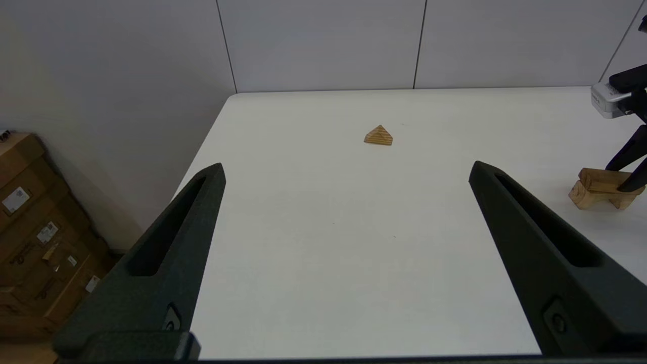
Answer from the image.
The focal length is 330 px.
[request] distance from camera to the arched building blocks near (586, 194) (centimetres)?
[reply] 42.2
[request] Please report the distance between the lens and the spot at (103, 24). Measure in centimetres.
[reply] 65.7
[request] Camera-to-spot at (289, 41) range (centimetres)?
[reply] 66.7
